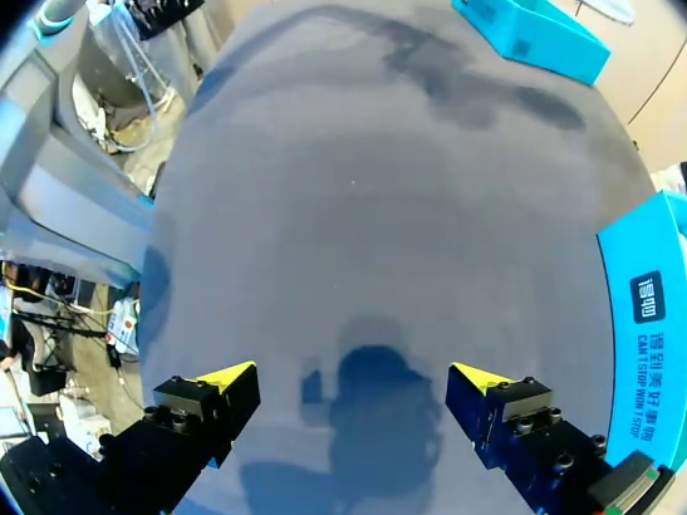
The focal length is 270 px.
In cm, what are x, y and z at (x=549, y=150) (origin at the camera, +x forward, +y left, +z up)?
(28.2, -30.5, 16.7)

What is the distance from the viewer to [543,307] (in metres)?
0.23

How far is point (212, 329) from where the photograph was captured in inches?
10.40

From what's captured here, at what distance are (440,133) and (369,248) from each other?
186 millimetres

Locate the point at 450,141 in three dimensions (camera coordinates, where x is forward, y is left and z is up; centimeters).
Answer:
(29.9, -13.6, 15.2)

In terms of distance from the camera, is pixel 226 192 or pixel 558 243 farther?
pixel 226 192

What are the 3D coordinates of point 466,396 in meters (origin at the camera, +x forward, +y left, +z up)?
(0.092, -0.052, -0.059)

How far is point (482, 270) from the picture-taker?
9.77 inches

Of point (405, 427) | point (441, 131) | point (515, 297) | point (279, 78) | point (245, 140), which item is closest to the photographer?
point (405, 427)

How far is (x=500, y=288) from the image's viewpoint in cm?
24.0

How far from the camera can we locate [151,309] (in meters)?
0.28

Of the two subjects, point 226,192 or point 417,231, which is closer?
point 417,231

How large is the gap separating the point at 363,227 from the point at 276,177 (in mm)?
128

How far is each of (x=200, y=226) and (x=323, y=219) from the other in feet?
0.54

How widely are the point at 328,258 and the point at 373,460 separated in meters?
0.22

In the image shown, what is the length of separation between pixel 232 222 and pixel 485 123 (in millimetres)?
367

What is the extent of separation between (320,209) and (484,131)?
0.25 m

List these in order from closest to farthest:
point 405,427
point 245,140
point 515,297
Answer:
point 405,427, point 515,297, point 245,140

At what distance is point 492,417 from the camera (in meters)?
0.07

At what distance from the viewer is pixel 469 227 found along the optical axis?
263 millimetres

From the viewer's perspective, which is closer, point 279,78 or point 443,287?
point 443,287

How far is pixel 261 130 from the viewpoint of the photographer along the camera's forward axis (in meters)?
0.34

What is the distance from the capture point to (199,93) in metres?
0.41
